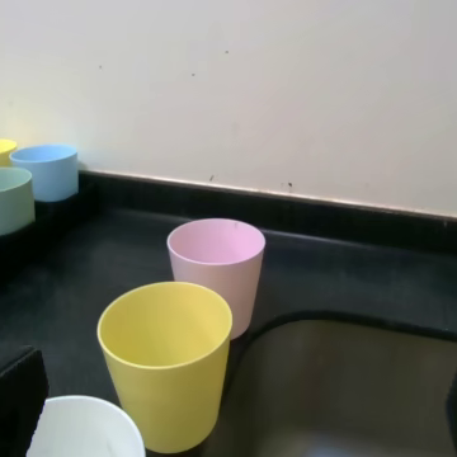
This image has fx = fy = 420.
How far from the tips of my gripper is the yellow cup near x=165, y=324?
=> 18.4 cm
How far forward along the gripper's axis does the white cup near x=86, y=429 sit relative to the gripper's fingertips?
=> 8.2 cm
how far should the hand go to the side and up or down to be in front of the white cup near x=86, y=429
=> Left 9.2 cm, then down 13.2 cm
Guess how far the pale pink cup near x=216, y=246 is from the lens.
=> 35.4 cm
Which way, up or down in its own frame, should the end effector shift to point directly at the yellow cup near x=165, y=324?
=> Down
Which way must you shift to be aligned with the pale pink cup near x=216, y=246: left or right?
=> Left
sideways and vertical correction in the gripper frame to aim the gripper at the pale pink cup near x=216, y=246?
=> Left 3.0 cm, then down 10.2 cm
